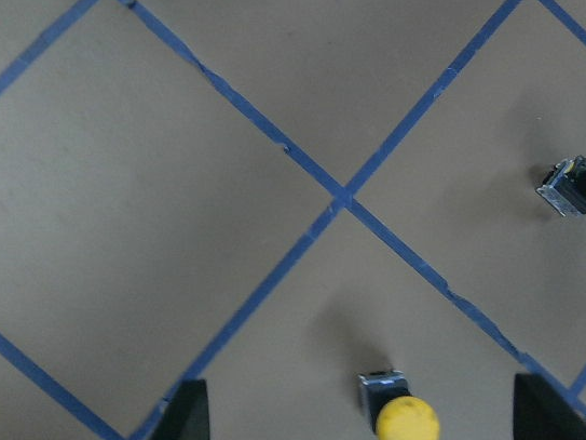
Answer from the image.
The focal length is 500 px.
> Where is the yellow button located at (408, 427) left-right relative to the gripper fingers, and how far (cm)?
4.0cm to the right
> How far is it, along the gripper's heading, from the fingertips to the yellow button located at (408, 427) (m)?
About 0.132m
